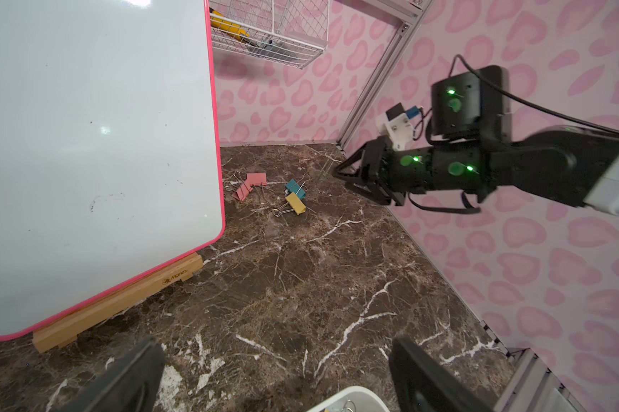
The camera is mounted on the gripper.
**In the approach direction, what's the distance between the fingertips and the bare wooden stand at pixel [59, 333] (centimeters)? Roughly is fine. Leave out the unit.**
11

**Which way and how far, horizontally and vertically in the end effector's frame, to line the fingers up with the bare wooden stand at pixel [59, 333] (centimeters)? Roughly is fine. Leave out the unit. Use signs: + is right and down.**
(-23, 14)

